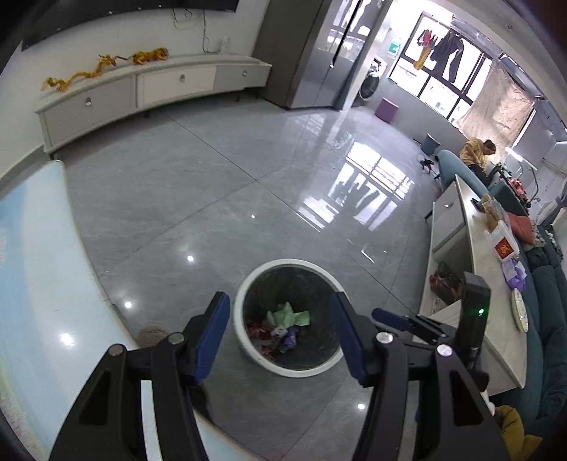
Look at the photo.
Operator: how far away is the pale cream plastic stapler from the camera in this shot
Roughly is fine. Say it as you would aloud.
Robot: not in this picture
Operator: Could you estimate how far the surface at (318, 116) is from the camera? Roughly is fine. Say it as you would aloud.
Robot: one thousand nine hundred millimetres
